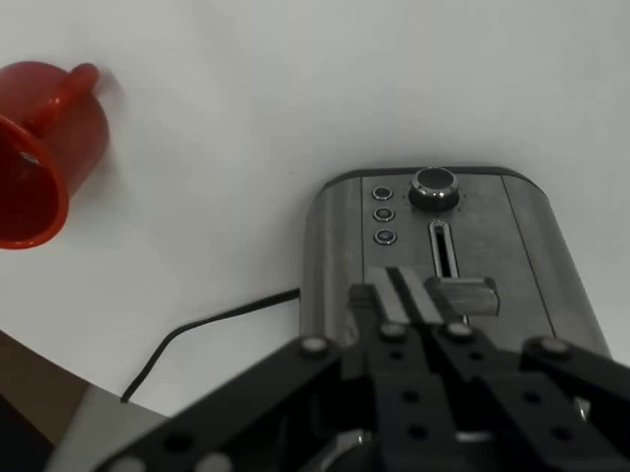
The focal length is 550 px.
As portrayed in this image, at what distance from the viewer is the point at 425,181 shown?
1.015ft

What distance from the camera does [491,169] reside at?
13.42 inches

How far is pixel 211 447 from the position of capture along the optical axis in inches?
3.53

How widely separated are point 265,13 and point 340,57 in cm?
4.9

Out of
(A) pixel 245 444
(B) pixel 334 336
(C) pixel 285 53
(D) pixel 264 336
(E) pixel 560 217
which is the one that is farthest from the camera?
(D) pixel 264 336

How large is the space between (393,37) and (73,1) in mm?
186

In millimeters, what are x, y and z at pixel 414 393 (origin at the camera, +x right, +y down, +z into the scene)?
(18, 28, 100)

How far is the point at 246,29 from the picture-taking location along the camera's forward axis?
320 mm

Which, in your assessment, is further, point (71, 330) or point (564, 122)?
point (71, 330)

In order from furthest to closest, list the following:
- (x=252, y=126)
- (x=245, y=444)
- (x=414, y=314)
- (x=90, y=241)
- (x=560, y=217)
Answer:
(x=90, y=241) → (x=560, y=217) → (x=252, y=126) → (x=414, y=314) → (x=245, y=444)

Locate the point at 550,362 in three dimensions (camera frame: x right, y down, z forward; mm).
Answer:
(50, 27, 119)

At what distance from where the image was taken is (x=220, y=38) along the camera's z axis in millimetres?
324

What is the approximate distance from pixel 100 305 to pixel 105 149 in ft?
0.494

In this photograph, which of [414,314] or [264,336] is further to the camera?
[264,336]

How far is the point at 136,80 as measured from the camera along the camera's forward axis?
342mm

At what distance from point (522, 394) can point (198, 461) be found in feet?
0.190

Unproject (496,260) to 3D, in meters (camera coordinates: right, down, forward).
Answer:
(0.090, 0.012, 0.278)

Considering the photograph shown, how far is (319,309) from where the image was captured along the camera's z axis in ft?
0.923

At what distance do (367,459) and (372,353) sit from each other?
0.032 m

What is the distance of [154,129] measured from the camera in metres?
0.360

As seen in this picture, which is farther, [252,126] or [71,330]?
[71,330]

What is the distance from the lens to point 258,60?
0.330 metres

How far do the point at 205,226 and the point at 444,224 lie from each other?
182mm
